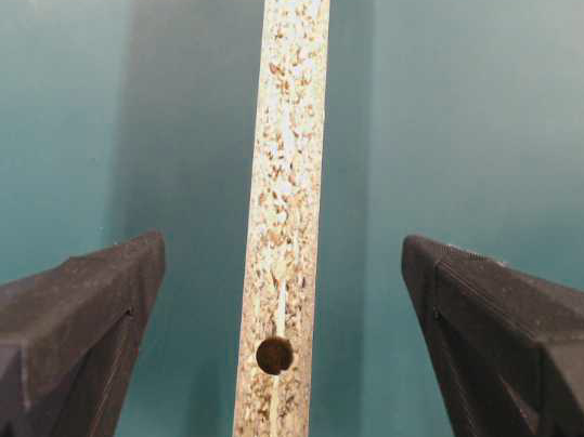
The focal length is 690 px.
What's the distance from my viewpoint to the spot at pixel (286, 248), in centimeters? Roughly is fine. I'd say 15 centimeters.
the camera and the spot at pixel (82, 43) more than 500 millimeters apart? No.
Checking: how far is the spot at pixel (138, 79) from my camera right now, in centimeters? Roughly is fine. It's roughly 21 centimeters from the lens.
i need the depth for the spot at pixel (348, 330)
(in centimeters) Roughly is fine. Looks like 20 centimeters.
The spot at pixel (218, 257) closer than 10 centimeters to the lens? No.
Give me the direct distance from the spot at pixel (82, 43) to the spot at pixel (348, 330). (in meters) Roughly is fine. roughly 0.12 meters
